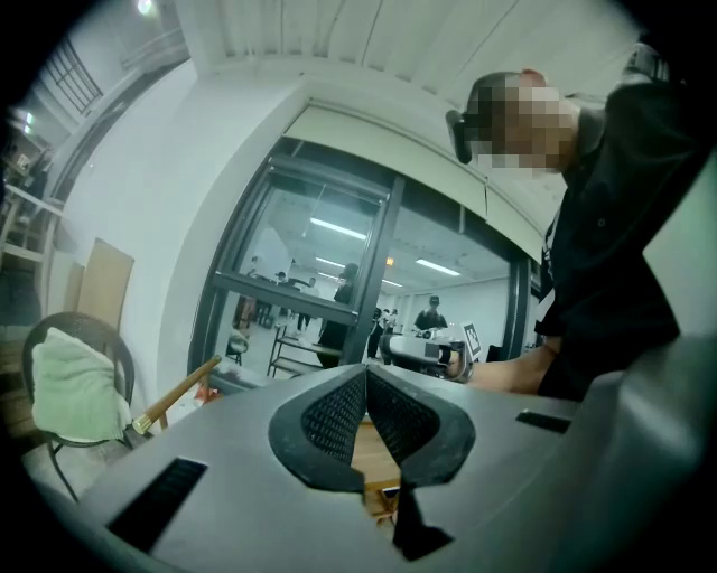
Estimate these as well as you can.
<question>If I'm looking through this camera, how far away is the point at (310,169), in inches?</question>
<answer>36.7</answer>
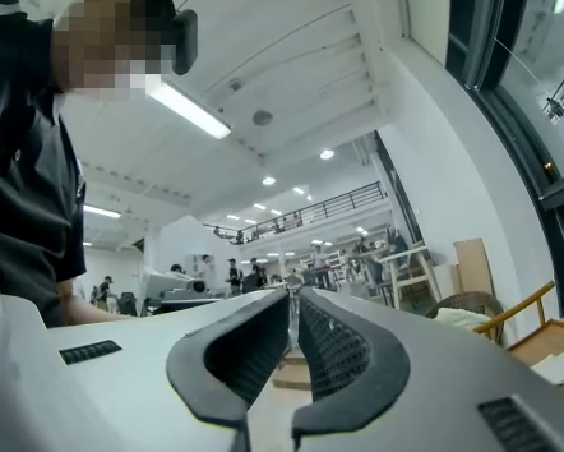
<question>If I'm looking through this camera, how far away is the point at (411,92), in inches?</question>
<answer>41.9</answer>
